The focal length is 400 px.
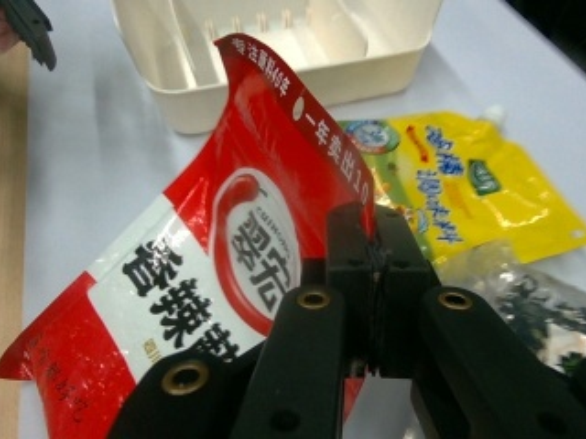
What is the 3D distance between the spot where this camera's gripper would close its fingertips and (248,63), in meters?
0.094

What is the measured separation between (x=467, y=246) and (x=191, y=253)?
0.171m

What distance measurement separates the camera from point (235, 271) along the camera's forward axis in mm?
183

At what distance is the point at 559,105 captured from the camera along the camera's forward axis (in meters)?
0.346

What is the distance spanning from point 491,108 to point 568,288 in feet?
0.538

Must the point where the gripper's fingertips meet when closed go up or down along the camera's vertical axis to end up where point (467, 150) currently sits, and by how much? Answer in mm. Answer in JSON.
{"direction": "up", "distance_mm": 59}

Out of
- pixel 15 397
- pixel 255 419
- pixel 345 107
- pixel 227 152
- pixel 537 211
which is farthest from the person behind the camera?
pixel 345 107

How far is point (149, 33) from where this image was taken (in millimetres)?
348

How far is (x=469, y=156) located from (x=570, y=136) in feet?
0.364

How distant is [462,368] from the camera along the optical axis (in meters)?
0.054

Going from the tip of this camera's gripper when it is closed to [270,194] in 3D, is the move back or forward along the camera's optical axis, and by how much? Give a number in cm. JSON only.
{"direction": "forward", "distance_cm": 5.0}

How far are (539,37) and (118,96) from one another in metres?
0.426

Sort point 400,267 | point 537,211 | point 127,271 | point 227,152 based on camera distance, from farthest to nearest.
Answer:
point 537,211
point 127,271
point 227,152
point 400,267

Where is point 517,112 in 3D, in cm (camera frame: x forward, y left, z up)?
(34.0, -20.0, 9.6)

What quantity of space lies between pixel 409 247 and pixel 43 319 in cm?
20.9

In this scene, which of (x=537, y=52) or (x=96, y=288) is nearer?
(x=96, y=288)

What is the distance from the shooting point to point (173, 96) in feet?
0.903

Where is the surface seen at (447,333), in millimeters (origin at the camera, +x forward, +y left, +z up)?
(61, -24, -18)

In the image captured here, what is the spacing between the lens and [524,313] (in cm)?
20.1

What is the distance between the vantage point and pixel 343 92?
0.323m

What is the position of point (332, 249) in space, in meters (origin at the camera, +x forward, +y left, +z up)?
(0.084, -0.009, -0.006)

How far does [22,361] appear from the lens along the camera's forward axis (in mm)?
216

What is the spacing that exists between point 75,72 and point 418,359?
0.395 metres

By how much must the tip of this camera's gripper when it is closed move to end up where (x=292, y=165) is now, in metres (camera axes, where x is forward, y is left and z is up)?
(0.030, 0.017, 0.025)

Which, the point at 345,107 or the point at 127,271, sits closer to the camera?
the point at 127,271

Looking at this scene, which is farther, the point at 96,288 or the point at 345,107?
the point at 345,107

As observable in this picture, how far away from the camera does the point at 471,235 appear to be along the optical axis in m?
0.257
